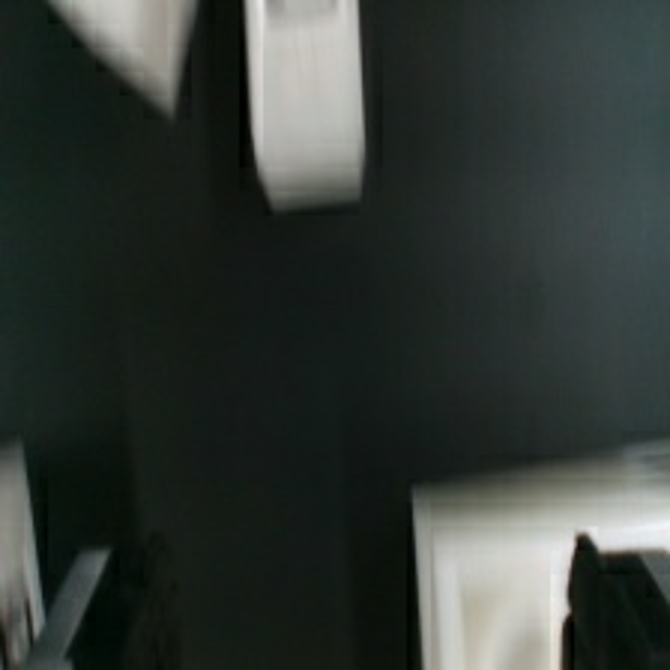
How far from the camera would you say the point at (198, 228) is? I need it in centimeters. 15.5 cm
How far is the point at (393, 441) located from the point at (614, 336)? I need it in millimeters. 74 mm
